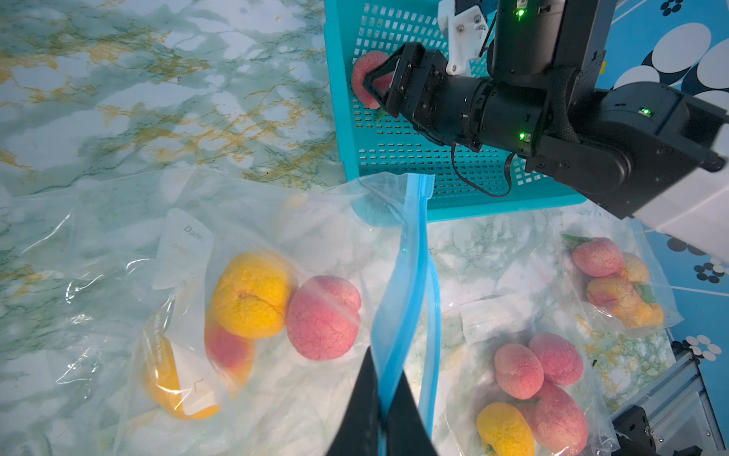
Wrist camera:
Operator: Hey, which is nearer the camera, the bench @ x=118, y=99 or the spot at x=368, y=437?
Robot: The spot at x=368, y=437
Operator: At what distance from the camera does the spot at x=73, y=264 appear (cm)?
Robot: 24.2 cm
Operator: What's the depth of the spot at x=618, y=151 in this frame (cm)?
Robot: 16.1 cm
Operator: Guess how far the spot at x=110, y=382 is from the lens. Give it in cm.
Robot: 23.5 cm
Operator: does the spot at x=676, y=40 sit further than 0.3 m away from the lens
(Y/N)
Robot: Y
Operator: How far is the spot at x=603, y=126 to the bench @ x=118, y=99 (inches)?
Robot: 17.8 in
